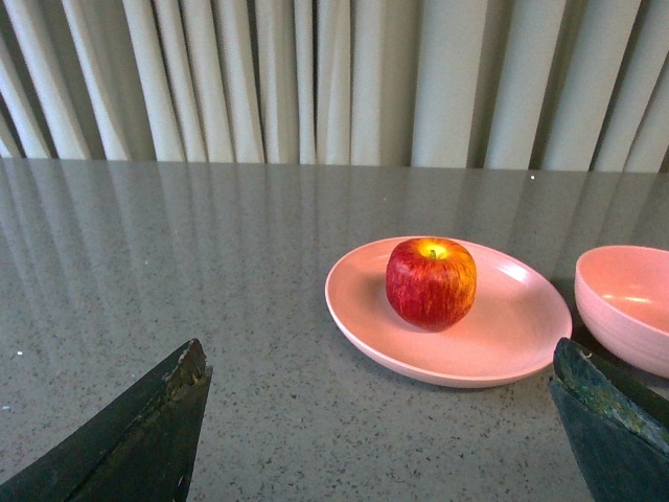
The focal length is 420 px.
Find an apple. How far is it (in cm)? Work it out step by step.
Position in the image: (432, 284)
Endpoints: (431, 237), (431, 331)
Size in the image = 331 − 237 = 94 px
True size ≈ 7.2 cm
Distance = focal length × true size / size in the image = 420 × 7.2 / 94 = 32.2 cm
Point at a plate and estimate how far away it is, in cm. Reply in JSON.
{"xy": [512, 324], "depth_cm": 34.0}
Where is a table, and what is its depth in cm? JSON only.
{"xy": [209, 314], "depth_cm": 36.0}
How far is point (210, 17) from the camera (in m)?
0.611
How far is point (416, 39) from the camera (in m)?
0.646
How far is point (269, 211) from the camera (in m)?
0.558
